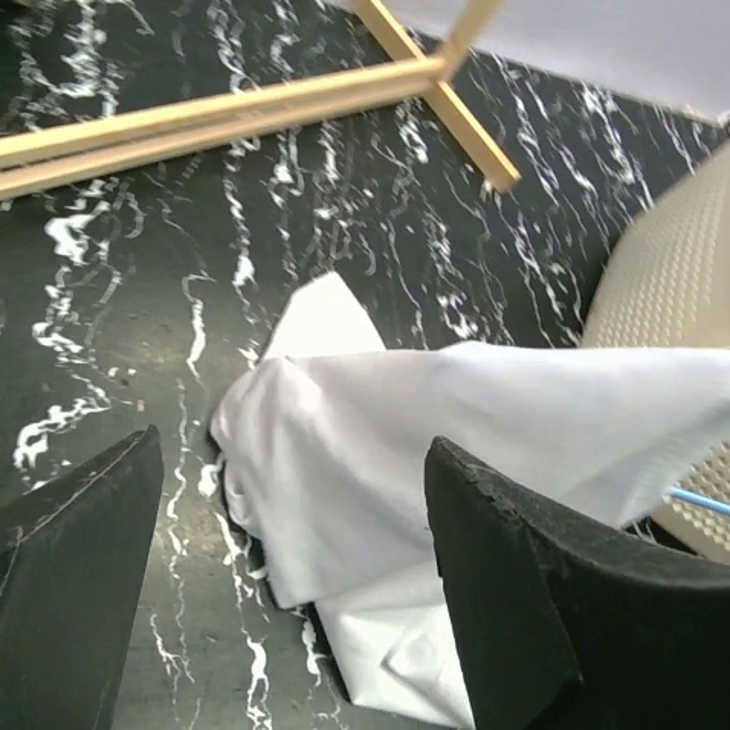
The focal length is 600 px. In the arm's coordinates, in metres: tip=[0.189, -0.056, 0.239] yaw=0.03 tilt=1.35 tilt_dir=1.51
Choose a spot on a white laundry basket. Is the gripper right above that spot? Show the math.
White laundry basket: at (706, 287)
Spot straight below the gripper: (149, 564)
Offset right in the picture ~ 0.327 m
Offset up in the picture ~ 0.175 m
Picture right, in the arm's axes = (cos(yaw), sin(yaw)) = (cos(0.03), sin(0.03)) = (1.000, 0.030)
Picture up, in the arm's axes = (-sin(yaw), cos(yaw)) = (-0.030, 1.000)
Move = offset right * picture right + offset up * picture up = 0.327 * (1.000, 0.030) + 0.175 * (-0.030, 1.000) = (0.322, 0.185) m
Goal = tip + move = (0.189, -0.056) + (0.322, 0.185) = (0.511, 0.129) m
Length of the move = sqrt(0.322**2 + 0.185**2) = 0.371 m
Lined up (within 0.02 m)? 0.371 >= 0.02, so no
